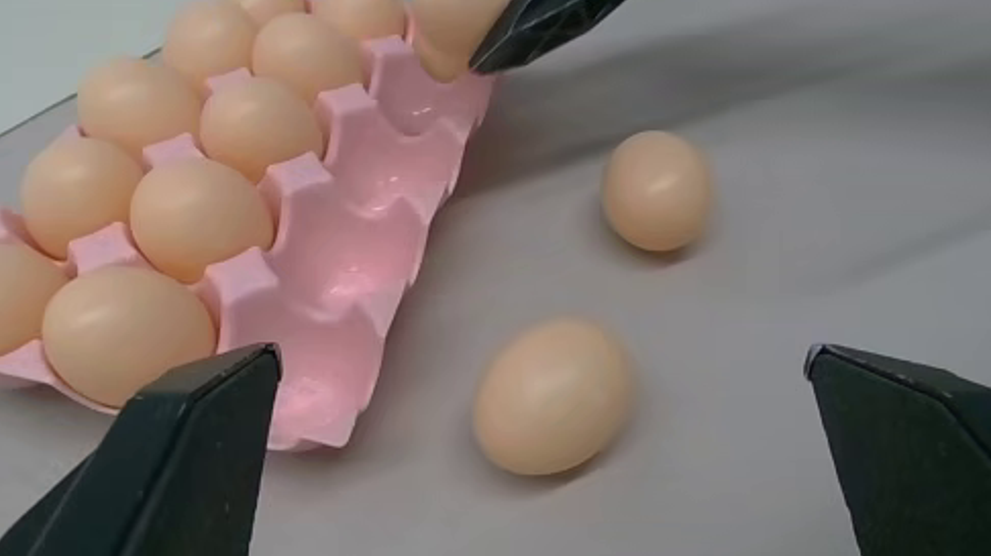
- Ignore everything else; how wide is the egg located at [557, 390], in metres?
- 0.045 m
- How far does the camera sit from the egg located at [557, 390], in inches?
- 7.8 in
